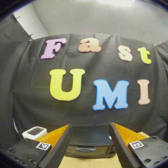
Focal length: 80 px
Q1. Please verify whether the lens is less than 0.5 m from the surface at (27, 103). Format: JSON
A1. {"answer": false}

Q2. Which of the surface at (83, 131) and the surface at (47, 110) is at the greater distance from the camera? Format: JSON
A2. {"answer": "surface at (47, 110)"}

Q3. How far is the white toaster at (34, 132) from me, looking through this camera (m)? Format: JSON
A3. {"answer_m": 0.448}

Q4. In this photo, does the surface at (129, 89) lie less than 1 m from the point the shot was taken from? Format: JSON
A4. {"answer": true}

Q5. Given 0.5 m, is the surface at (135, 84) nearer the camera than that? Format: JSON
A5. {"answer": false}

